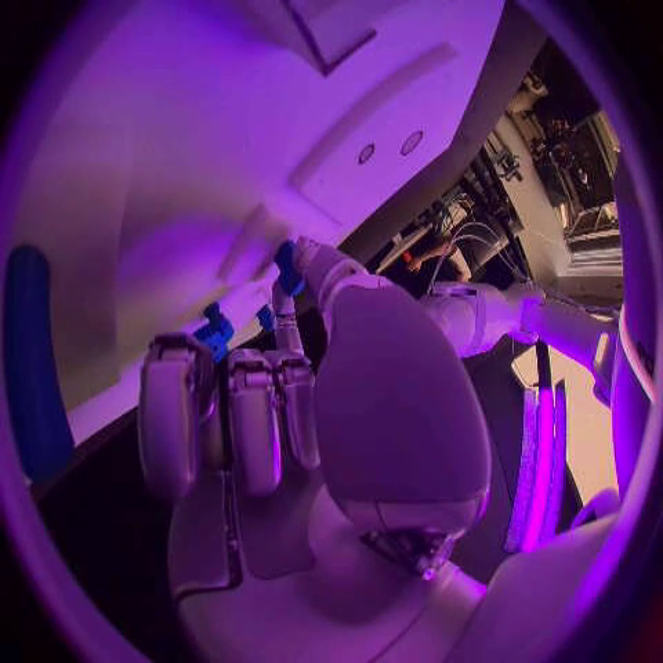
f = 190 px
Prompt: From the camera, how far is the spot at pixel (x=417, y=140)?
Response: 0.105 m

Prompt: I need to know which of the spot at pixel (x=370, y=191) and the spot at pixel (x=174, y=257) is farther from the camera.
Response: the spot at pixel (x=370, y=191)

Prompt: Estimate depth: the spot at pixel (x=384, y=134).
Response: 0.082 m

